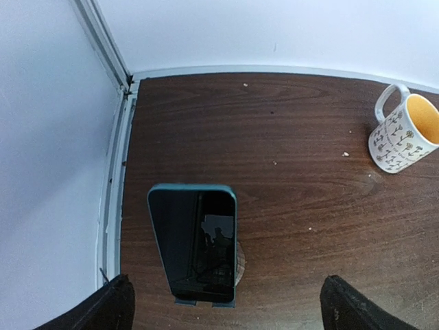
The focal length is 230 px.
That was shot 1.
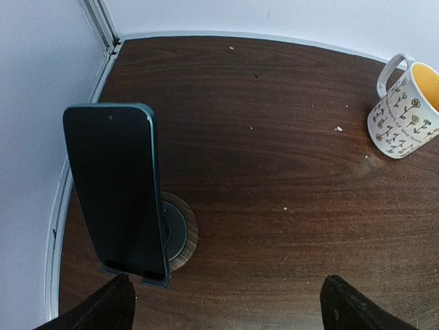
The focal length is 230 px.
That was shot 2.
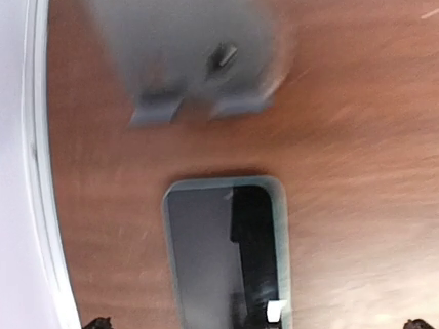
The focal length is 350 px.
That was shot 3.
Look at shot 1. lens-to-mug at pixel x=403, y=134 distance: 26 cm
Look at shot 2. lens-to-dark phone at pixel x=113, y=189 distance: 15 cm
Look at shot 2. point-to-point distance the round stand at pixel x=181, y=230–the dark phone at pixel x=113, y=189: 11 cm
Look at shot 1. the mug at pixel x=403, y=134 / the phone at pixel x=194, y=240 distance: 31 cm
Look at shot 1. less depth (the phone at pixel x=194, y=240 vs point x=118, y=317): point x=118, y=317
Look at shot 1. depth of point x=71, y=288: 22 cm
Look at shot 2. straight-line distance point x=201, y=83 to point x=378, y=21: 35 cm
